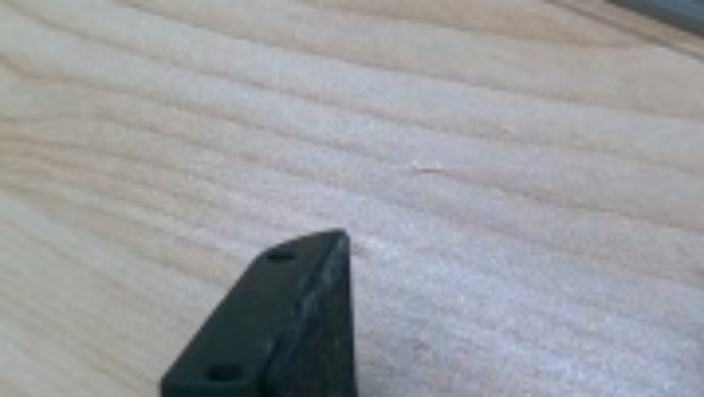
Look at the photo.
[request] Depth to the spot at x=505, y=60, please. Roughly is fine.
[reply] Approximately 13 centimetres.
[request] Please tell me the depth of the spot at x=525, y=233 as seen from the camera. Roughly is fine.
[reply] Its depth is about 12 centimetres.
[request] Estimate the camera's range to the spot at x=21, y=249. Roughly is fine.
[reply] 13 centimetres.
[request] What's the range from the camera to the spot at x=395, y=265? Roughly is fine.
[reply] Estimated at 12 centimetres.
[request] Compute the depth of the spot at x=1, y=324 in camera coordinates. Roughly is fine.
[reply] The camera is 12 centimetres from the spot at x=1, y=324.
